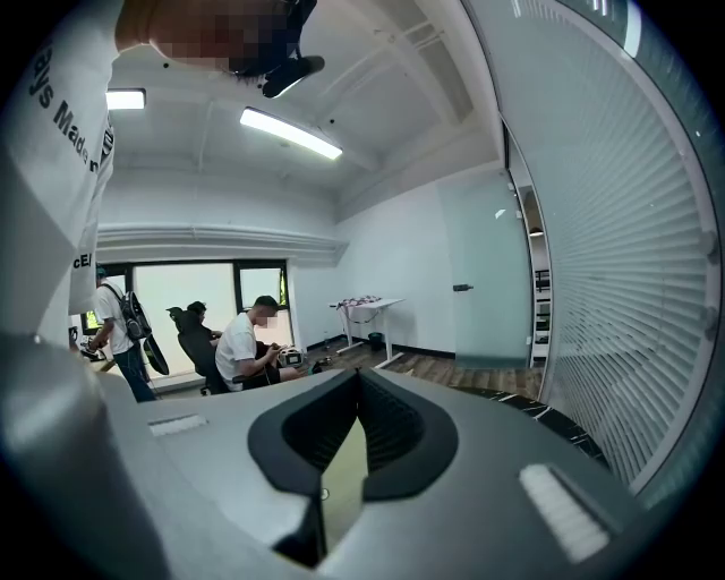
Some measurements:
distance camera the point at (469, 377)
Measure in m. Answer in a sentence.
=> Relative to the camera, the point at (469, 377) sits at a depth of 1.52m.
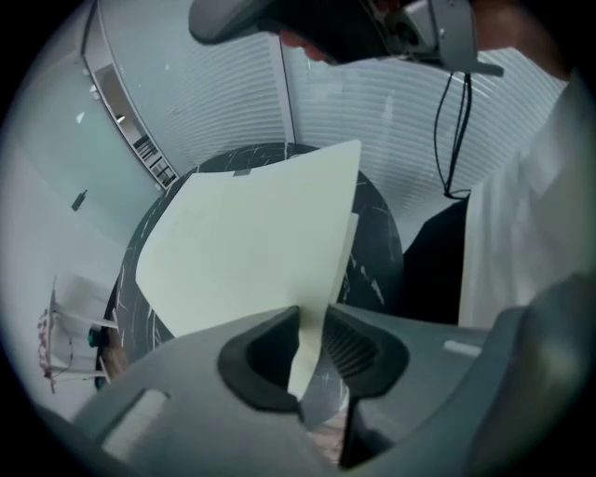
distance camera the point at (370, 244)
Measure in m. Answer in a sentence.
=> Relative to the camera, the point at (370, 244) sits at a depth of 0.21m.
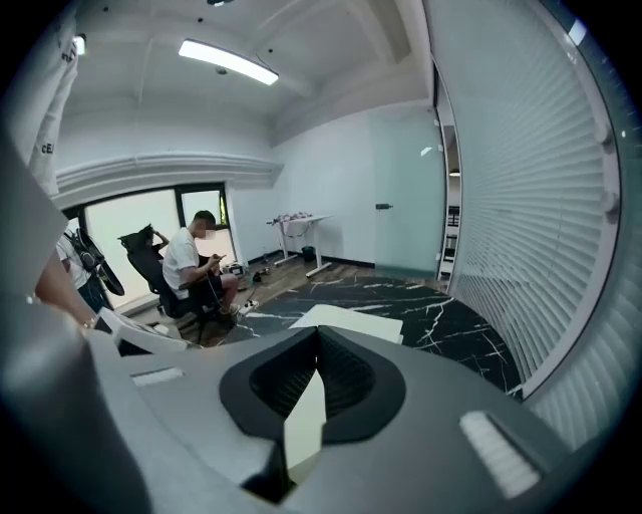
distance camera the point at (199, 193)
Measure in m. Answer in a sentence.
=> Relative to the camera, the point at (199, 193) sits at a depth of 2.15m.
